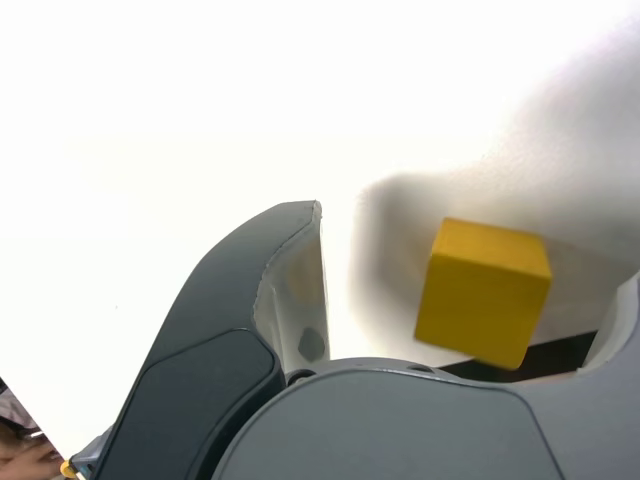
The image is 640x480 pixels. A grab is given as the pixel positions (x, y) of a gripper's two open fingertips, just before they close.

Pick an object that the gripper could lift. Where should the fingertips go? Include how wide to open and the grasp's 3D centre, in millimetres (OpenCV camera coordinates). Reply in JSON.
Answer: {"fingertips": [[405, 261], [560, 296]], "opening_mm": 64, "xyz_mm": [70, 16, 168]}

